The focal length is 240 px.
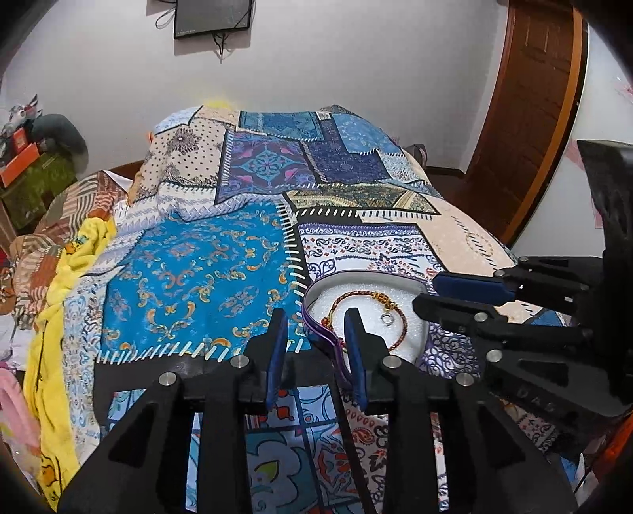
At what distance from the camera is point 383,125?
58.12 inches

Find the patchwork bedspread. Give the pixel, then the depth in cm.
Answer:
(206, 276), 21.5 cm

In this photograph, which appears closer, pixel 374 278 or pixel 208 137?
pixel 374 278

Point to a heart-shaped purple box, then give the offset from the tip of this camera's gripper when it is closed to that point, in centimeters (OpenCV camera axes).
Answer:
[316, 330], offset (0.0, 1.9, 3.7)

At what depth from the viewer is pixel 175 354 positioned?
15.2 cm

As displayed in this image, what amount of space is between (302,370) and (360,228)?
186mm

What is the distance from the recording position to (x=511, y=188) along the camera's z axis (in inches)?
52.81

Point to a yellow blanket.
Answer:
(49, 342)

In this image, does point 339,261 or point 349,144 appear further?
point 349,144

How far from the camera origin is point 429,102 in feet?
4.545

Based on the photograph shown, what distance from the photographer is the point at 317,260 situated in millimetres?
244

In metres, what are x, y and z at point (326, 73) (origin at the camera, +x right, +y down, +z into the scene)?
(0.054, -1.053, 1.126)

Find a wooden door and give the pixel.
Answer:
[530, 110]

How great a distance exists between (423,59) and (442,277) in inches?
69.47

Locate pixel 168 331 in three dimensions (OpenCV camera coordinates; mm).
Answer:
(-124, 64, 168)

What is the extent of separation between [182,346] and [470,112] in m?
2.304

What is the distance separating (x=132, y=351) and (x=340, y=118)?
2.589 feet

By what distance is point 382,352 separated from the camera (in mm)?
85

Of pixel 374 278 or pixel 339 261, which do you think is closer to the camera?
pixel 374 278

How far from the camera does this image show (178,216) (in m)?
0.331

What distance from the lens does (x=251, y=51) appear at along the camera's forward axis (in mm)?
921
